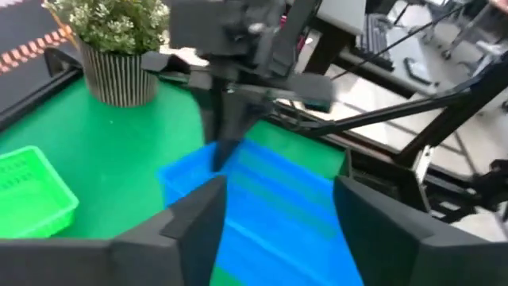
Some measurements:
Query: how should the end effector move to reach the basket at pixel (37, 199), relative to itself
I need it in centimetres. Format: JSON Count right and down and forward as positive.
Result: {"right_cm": -30.4, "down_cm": 12.9, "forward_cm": 19.8}
